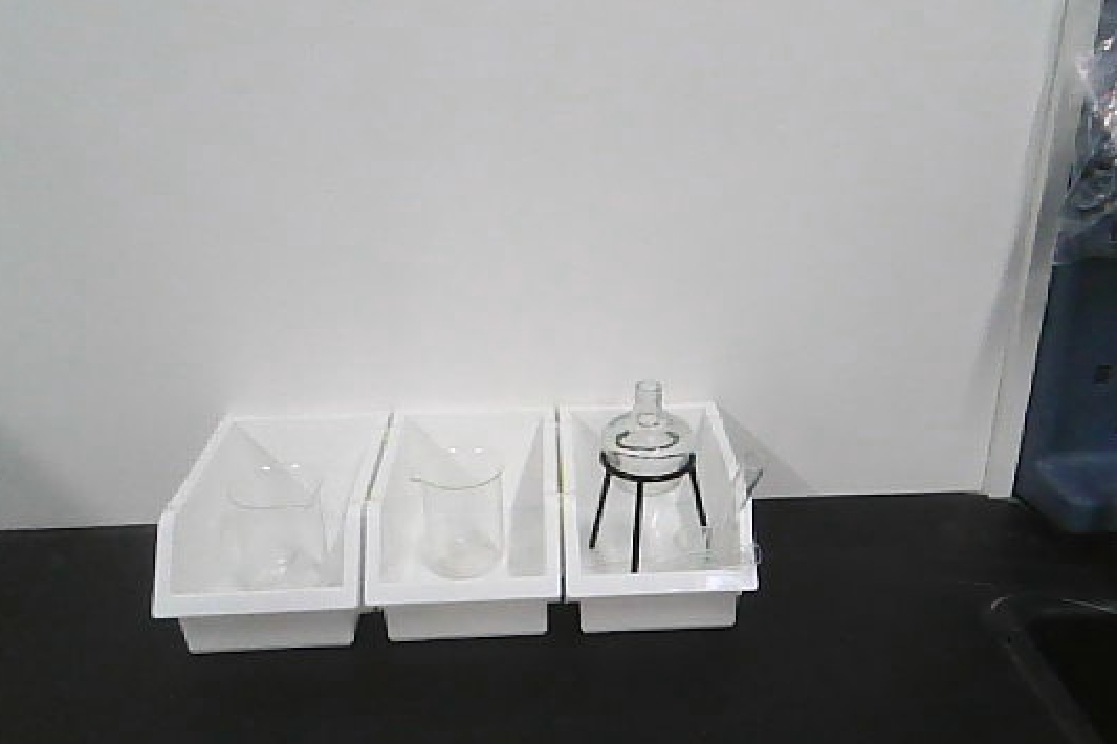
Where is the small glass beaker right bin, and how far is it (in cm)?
(730, 531), 84.0 cm
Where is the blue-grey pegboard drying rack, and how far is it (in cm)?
(1109, 447), 104.2 cm
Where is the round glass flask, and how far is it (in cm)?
(648, 453), 87.5 cm
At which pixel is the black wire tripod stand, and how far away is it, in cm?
(640, 480), 87.1 cm
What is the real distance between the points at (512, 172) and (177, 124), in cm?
28.5
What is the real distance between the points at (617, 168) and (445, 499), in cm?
35.3
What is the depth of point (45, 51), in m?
0.840
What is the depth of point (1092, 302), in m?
0.981
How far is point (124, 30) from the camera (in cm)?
84.0
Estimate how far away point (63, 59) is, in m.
0.846
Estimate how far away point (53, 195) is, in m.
0.887
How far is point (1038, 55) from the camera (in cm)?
91.0
